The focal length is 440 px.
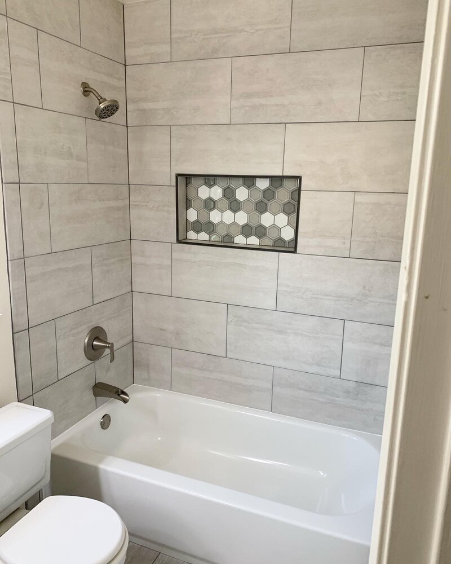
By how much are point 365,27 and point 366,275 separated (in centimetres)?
111

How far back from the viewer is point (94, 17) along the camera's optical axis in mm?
2176

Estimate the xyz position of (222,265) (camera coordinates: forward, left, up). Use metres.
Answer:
(2.45, 0.01, 0.09)

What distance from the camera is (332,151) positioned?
2107 mm

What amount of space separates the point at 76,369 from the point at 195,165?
49.1 inches

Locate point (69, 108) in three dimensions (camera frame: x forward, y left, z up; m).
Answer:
(2.07, 0.73, 0.81)

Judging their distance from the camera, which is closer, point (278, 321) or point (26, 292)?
point (26, 292)

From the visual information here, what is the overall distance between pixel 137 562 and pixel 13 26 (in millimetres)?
2333

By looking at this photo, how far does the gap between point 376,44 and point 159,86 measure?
3.65ft

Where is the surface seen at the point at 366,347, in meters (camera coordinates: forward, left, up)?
(2.23, -0.71, -0.33)

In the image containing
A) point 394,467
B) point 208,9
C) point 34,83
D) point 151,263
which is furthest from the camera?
point 151,263

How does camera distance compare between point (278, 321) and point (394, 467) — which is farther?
point (278, 321)

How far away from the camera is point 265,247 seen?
2.37m

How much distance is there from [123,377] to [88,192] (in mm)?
1134

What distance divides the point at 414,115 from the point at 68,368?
6.66 feet

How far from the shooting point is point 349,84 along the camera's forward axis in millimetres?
2021

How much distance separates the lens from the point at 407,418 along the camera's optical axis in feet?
1.42

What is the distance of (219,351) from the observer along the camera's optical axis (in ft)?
8.39

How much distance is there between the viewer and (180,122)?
2.38 metres

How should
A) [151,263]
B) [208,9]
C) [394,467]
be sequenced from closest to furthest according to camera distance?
[394,467] < [208,9] < [151,263]

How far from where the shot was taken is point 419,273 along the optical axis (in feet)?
1.35

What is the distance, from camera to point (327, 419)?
239 cm

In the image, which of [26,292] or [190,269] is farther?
[190,269]
